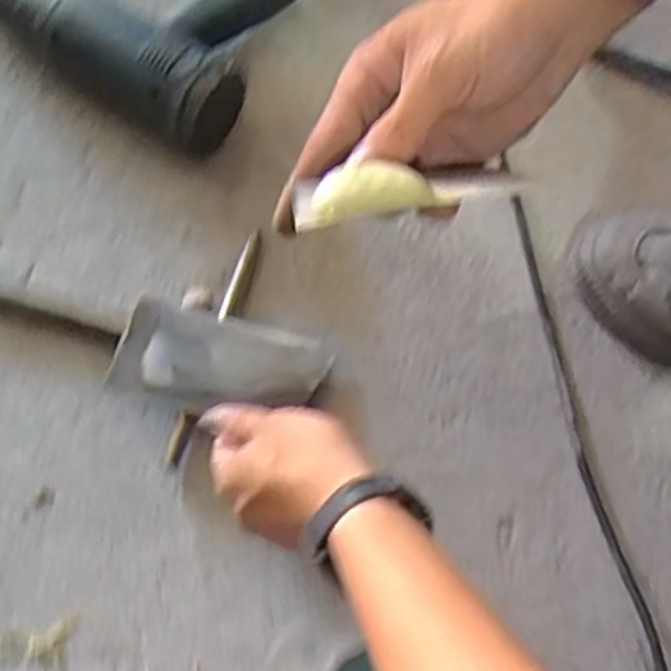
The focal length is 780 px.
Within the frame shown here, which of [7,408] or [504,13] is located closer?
[504,13]

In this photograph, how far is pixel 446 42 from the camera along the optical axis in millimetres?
317

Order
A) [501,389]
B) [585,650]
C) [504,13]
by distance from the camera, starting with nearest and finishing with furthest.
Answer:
[504,13] < [585,650] < [501,389]

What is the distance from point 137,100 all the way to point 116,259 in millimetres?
120

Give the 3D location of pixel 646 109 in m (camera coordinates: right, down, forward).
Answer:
(0.248, -0.181, 0.626)

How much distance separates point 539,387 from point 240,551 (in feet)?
0.775

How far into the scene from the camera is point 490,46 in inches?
12.61

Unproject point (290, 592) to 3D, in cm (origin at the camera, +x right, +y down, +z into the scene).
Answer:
(-3.0, 16.6, 51.0)

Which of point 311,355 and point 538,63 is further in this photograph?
point 311,355

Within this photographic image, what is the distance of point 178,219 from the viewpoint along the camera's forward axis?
57.7cm

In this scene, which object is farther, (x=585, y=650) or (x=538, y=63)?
(x=585, y=650)

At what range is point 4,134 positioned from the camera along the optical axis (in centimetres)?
58.8

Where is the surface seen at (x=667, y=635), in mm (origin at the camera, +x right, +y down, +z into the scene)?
(211, 190, 515)

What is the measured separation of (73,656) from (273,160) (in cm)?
37.9

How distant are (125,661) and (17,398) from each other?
0.624 feet

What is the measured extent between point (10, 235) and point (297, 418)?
0.979ft

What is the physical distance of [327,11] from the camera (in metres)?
0.651

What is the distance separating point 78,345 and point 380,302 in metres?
0.219

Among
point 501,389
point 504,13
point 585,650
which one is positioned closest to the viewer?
point 504,13

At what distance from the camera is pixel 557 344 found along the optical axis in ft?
1.869

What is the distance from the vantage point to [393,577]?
33.1 centimetres

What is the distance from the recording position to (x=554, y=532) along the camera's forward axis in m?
0.530

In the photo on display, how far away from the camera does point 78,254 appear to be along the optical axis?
569 millimetres
